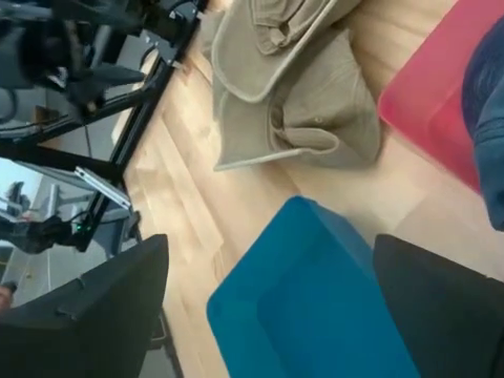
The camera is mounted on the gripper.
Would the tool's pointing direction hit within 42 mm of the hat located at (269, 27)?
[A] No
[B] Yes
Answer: [A] No
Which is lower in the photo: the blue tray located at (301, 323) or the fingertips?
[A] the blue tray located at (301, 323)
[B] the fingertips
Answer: [A] the blue tray located at (301, 323)
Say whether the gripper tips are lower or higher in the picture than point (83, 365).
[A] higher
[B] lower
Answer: [A] higher
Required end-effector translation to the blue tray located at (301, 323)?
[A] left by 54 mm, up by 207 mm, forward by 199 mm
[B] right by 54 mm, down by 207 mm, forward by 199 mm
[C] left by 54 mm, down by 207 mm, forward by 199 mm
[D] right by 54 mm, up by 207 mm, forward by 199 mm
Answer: [B] right by 54 mm, down by 207 mm, forward by 199 mm
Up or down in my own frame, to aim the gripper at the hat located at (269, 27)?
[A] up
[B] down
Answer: [A] up
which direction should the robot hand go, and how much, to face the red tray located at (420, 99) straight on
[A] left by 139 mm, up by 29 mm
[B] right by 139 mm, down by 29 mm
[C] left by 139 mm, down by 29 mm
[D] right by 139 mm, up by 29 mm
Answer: [D] right by 139 mm, up by 29 mm
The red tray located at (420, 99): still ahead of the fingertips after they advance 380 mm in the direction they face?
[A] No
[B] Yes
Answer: [A] No
